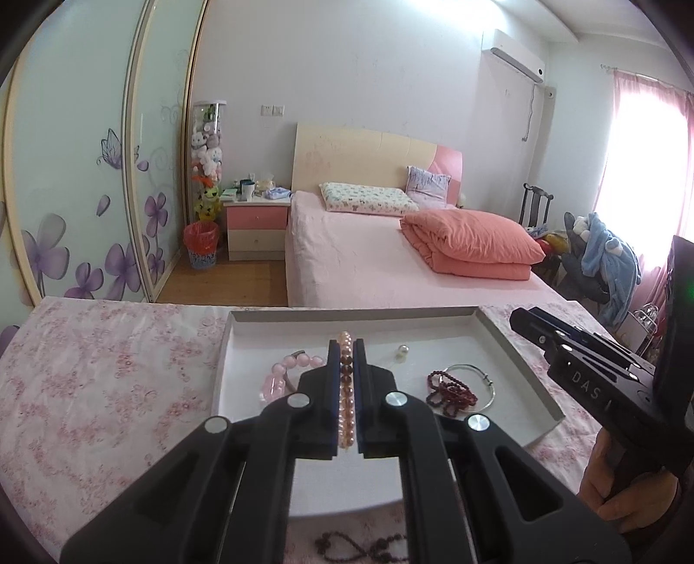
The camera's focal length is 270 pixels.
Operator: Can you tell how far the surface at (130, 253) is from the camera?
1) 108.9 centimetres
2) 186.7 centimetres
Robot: 1) 108.9 centimetres
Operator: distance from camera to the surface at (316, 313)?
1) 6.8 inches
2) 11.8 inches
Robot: 2) 11.8 inches
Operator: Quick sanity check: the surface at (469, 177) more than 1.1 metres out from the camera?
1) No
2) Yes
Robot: 2) Yes
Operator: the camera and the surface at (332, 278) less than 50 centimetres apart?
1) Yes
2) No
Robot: 2) No
